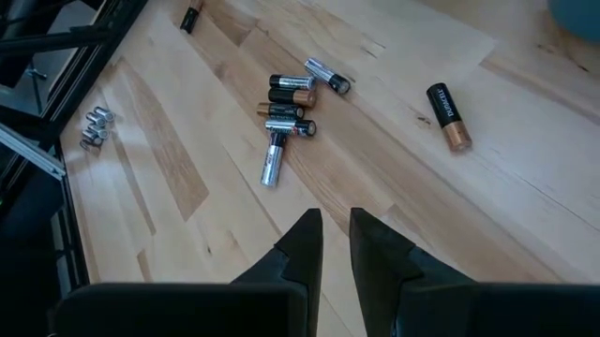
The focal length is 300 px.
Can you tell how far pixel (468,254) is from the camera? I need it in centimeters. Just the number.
18.8
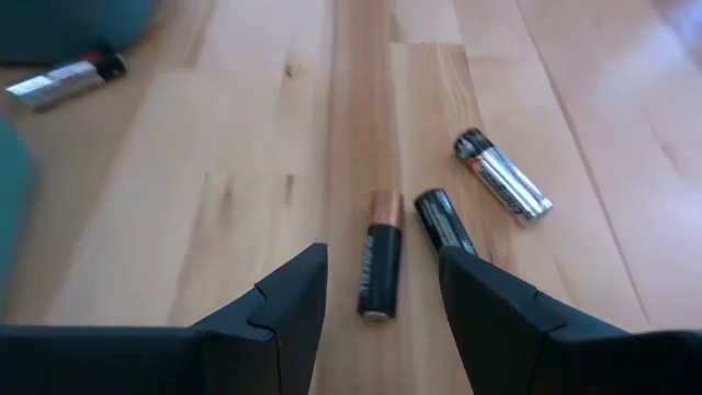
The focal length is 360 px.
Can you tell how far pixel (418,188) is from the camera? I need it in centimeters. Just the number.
15.9
